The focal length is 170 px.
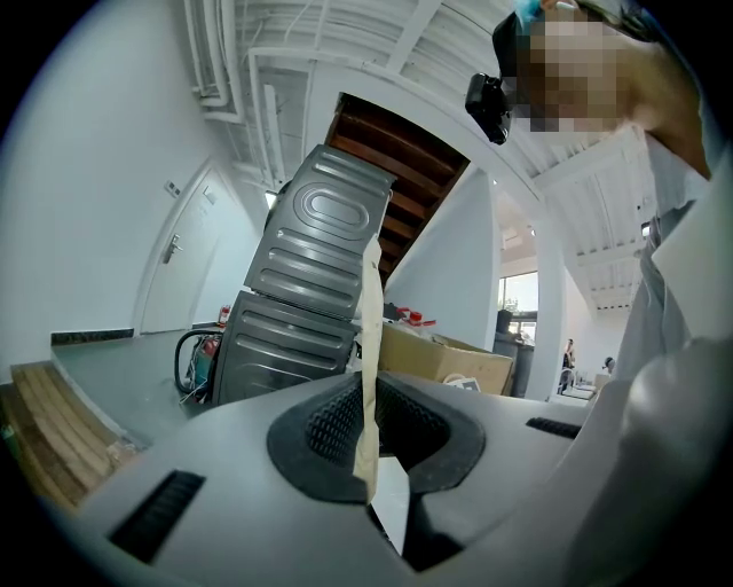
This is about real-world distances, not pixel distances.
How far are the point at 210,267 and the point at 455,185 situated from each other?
10.992 ft

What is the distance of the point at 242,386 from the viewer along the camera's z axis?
0.542m

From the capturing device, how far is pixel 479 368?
0.587 m

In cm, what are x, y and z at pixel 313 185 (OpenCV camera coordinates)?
(-26.2, -49.2, 72.3)

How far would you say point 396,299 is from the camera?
2.218 meters

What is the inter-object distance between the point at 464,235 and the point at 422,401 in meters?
1.619

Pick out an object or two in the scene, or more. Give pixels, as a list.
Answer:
- flat brown paper toothbrush packet [370,333]

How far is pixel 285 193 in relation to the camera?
681 millimetres

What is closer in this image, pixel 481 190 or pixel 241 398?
pixel 241 398

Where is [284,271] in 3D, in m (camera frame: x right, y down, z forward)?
(-0.339, -0.074, 0.653)

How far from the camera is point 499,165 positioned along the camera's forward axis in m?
1.095

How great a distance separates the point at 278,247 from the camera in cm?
65.2

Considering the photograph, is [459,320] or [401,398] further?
[459,320]

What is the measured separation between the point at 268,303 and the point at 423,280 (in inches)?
60.00

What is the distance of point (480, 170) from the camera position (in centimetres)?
131.0

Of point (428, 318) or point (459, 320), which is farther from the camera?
point (428, 318)

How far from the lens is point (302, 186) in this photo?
70.7 centimetres

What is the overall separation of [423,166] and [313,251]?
1478 millimetres
